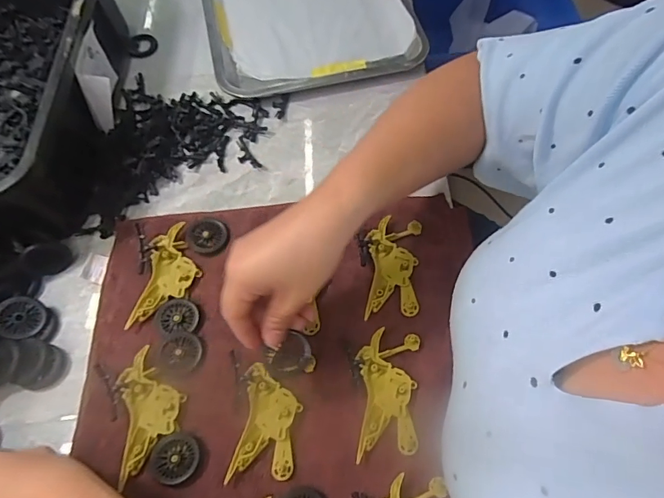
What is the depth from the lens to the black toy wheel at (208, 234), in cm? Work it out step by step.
Opposite edges: (185, 237), (230, 237)
Real span parallel to the image plane ≈ 4.4 cm
Apparent span = 230 − 185 = 45 px
Focal length ≈ 430 px
Distance from the camera = focal length × real span ÷ apparent span = 430 × 4.4 ÷ 45 = 42.0 cm
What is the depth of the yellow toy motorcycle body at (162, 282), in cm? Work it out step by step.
Opposite edges: (184, 222), (125, 330)
Real span parallel to the image plane ≈ 11.5 cm
Apparent span = √((184 − 125)² + (330 − 222)²) = 123 px
Distance from the camera = focal length × real span ÷ apparent span = 430 × 11.5 ÷ 123 = 40.2 cm
